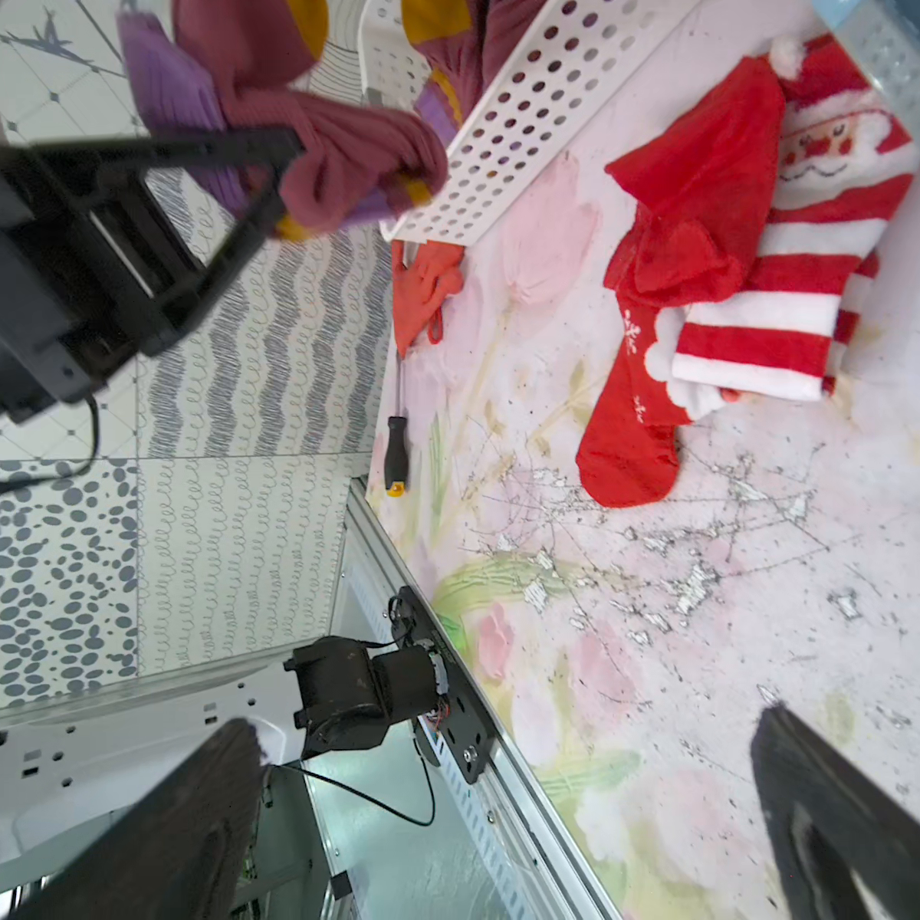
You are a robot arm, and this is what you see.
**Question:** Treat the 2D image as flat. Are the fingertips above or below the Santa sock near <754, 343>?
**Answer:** The fingertips appear below the Santa sock near <754, 343> in the 2D image.

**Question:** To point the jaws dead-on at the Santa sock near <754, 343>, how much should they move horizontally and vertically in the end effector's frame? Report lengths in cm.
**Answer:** It's 11.3 centimeters to the right and 2.4 centimeters up in the gripper's frame.

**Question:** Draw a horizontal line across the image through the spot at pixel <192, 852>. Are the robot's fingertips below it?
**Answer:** No.

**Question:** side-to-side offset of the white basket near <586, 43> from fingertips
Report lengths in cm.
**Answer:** 4.6 centimeters to the right, more or less.

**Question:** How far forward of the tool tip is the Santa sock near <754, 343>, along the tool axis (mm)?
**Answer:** Roughly 167 millimeters ahead of the tips.

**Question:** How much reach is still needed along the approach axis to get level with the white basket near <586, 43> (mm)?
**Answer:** Around 293 millimeters to go.

